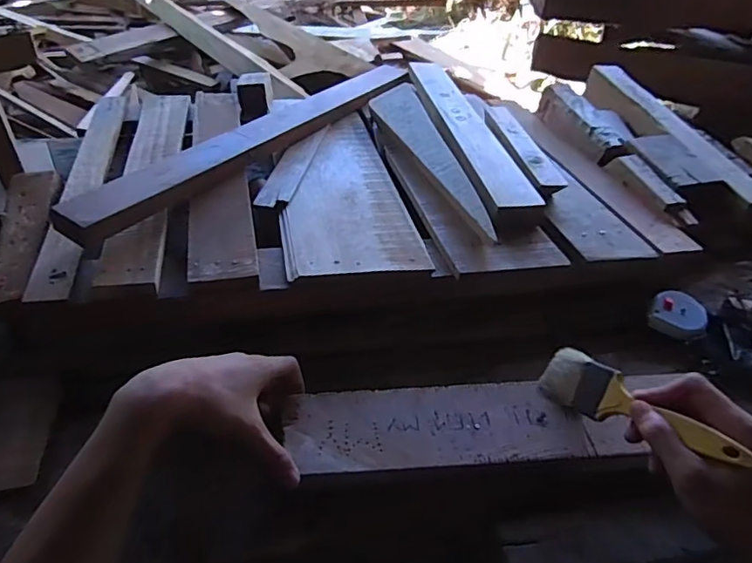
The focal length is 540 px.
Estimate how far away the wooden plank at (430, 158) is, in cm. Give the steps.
Opposite edges: (396, 86), (490, 242)
Real span ≈ 24.1 cm
Span in the image = √((490 - 396)² + (242 - 86)²) = 182 px
Distance from the camera = focal length × real span / span in the image = 540 × 24.1 / 182 = 71.5 cm
